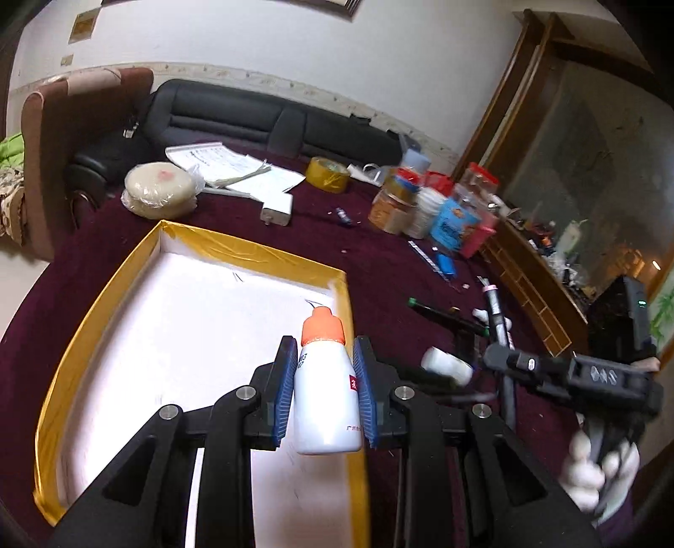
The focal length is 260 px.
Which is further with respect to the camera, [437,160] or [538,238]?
[437,160]

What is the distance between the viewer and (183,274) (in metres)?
0.258

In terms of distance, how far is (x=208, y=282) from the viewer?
0.266m

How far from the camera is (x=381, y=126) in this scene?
5.082 ft

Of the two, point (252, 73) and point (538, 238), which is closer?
point (538, 238)

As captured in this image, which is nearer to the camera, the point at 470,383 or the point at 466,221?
the point at 470,383

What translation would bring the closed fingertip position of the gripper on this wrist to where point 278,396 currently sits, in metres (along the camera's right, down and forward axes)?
(-0.015, 0.005, -0.051)

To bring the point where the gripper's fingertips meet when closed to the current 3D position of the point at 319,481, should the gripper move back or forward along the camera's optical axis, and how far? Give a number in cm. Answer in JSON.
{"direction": "forward", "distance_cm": 2.8}

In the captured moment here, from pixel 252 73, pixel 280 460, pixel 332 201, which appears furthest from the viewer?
pixel 252 73

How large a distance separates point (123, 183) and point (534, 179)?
87.63 inches

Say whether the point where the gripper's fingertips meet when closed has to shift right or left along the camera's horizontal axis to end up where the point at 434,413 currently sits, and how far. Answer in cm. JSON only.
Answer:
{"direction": "right", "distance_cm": 3.5}

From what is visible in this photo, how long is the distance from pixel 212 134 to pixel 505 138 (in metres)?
1.753

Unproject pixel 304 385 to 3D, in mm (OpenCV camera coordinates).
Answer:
(-8, 43, 98)

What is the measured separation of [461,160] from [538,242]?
2.914ft

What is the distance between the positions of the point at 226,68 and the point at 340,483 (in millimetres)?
1904

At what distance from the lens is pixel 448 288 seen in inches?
18.54

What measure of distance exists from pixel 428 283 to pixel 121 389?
47.9cm

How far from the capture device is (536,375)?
0.442ft

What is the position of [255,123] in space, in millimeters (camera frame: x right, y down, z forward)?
(-390, -866, 1245)

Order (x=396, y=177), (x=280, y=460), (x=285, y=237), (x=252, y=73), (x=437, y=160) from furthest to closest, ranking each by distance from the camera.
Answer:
(x=437, y=160) > (x=252, y=73) > (x=396, y=177) > (x=285, y=237) > (x=280, y=460)

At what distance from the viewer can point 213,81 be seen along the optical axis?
1.206 meters

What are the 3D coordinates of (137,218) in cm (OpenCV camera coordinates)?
(-26.3, -8.3, 29.1)

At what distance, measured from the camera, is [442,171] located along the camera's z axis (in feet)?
5.881

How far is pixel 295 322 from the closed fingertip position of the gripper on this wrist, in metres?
0.144

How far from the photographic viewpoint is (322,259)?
0.384m

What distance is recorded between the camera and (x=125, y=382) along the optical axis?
152mm

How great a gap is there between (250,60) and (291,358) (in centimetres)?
180.2
